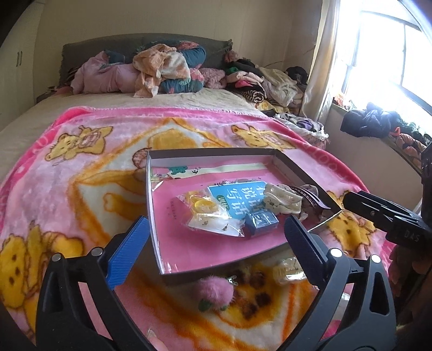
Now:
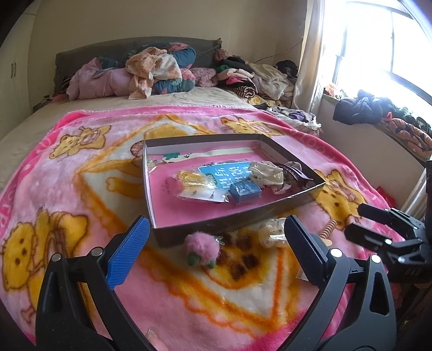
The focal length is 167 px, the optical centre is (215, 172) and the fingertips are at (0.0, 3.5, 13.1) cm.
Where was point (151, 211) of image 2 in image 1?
[155, 240]
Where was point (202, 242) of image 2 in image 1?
[217, 289]
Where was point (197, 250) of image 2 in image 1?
[211, 299]
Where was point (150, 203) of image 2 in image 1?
[154, 230]
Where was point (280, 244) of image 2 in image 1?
[295, 282]
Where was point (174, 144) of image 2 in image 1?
[181, 156]
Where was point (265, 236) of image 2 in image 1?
[280, 274]
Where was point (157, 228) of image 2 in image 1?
[164, 272]
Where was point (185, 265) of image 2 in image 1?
[195, 308]
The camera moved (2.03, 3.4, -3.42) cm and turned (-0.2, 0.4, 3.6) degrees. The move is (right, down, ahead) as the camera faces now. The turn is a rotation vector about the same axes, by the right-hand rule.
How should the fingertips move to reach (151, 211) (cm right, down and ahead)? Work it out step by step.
Same point in image 1: (155, 240)
Lens distortion: too large to triangulate
Estimated depth ≈ 19.0 cm
Right of the camera ≈ -7.9 cm
Down from the camera ≈ 4.8 cm
Offset = (right, down, depth) - fingertips = (-7.9, 4.8, 19.0) - (0.0, 3.5, 13.1) = (-7.9, 1.3, 5.9) cm
Between the fingers? no
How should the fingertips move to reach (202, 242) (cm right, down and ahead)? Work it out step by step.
Same point in image 1: (217, 289)
Lens distortion: too large to triangulate
Estimated depth ≈ 15.7 cm
Right of the camera ≈ -1.3 cm
Down from the camera ≈ 7.0 cm
Offset = (right, down, depth) - fingertips = (-1.3, 7.0, 15.7) - (0.0, 3.5, 13.1) = (-1.3, 3.5, 2.6) cm
Between the fingers? no
